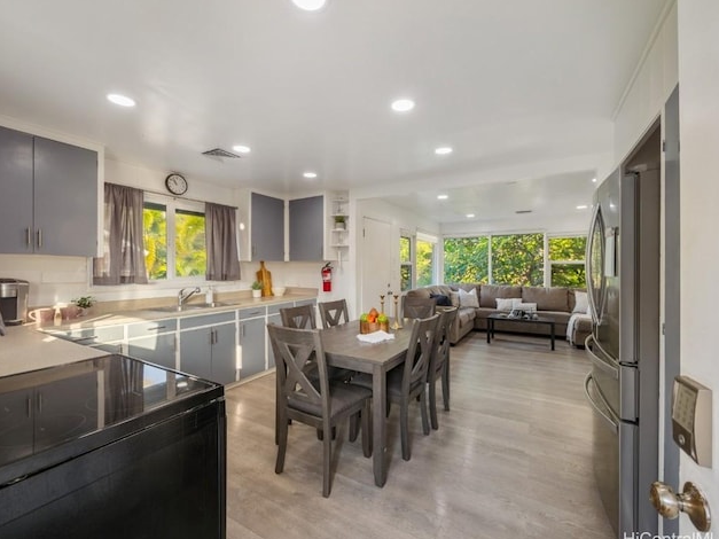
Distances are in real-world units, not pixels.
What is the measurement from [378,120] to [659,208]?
5.66ft

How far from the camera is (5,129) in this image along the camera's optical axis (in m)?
2.30

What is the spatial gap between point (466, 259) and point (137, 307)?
21.5 feet

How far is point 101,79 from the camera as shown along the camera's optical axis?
6.12 feet

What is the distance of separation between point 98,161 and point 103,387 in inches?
99.0

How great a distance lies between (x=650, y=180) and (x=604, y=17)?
722 millimetres

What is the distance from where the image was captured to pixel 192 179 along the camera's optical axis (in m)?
3.95

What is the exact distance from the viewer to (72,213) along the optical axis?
2634 millimetres

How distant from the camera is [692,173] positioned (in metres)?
0.56

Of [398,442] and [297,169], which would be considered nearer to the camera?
[398,442]

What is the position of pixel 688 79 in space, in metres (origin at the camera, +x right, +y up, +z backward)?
(0.58, 0.33, -0.58)

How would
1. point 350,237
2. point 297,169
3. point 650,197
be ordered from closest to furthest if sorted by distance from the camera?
point 650,197, point 297,169, point 350,237

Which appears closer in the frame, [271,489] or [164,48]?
[164,48]

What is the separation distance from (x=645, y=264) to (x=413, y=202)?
4252 millimetres

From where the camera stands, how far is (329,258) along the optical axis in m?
4.54

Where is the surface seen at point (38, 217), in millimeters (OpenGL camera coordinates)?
(-2341, 381, -2447)

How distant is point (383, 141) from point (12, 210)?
2.73 m

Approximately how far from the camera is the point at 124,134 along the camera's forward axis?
2.63 meters

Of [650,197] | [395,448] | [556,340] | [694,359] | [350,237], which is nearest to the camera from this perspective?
[694,359]

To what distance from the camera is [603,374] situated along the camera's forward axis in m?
1.73

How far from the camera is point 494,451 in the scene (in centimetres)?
233

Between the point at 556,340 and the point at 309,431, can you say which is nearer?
the point at 309,431

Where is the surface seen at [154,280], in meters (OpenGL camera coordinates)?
(-2.23, -0.12, -3.64)
